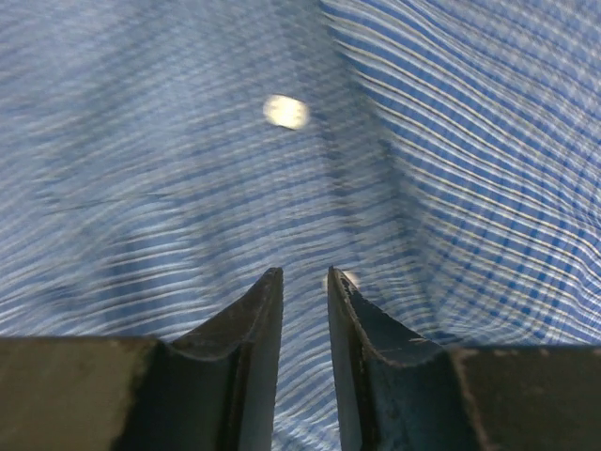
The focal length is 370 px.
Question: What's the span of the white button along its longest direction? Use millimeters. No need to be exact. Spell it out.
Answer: twenty-two millimetres

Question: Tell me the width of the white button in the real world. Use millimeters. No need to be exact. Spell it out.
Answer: thirteen millimetres

